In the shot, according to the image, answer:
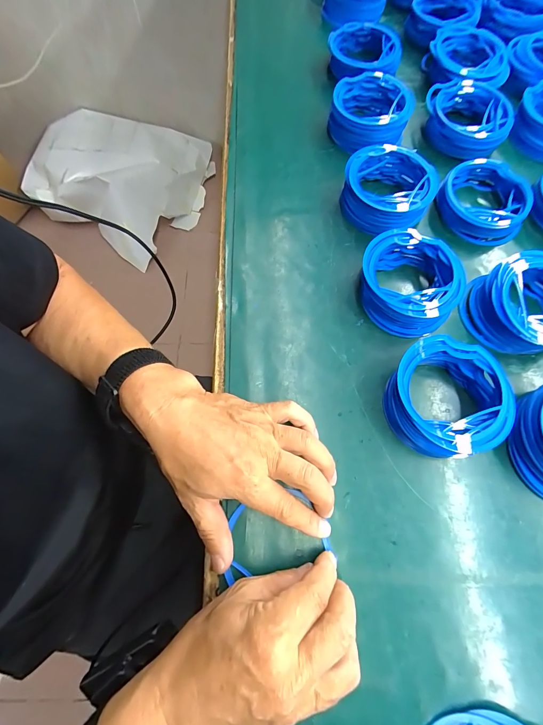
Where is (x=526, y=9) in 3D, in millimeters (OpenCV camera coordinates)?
(381, -528, 478)

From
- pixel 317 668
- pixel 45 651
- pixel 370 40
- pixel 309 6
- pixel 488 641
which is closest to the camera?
pixel 317 668

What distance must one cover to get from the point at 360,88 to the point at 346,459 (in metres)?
0.47

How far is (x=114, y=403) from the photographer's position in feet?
0.87

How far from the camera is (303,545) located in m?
0.27

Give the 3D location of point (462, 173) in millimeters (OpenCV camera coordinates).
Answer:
(231, -229, 386)

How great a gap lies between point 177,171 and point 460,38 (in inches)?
41.58

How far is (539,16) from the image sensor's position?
46.7cm

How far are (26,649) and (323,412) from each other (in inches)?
16.24

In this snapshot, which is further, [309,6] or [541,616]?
[309,6]

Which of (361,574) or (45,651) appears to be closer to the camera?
(361,574)

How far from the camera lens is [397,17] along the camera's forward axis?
542 millimetres

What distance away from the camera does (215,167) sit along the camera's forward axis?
1.36m

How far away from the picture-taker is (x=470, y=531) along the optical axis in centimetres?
27.2

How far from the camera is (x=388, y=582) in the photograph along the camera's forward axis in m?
0.26

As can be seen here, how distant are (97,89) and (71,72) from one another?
119 millimetres

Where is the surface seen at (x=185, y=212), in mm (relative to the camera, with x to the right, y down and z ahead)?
(-346, -604, 1283)

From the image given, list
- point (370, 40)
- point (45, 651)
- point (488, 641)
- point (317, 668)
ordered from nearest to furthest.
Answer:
point (317, 668) → point (488, 641) → point (45, 651) → point (370, 40)

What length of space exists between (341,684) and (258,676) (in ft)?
0.19

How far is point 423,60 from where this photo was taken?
0.48m

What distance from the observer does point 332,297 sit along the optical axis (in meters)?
0.35

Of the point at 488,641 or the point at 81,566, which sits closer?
the point at 488,641

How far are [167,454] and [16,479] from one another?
0.336 feet
